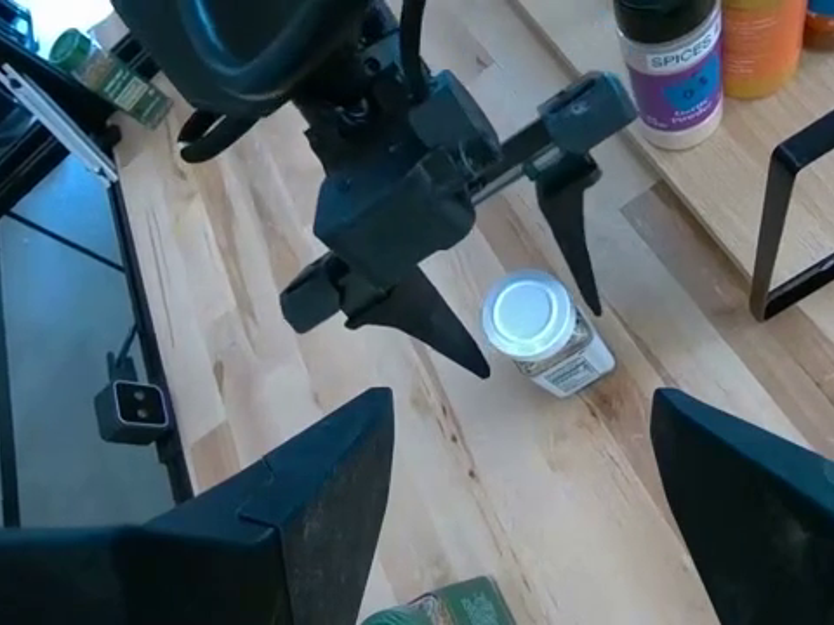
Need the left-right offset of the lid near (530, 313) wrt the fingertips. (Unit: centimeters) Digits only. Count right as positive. 1.7
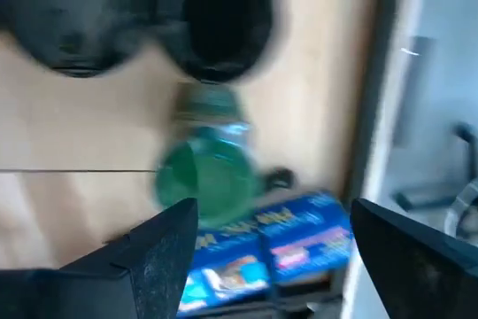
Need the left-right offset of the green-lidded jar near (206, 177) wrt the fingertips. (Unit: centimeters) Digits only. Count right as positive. -2.7
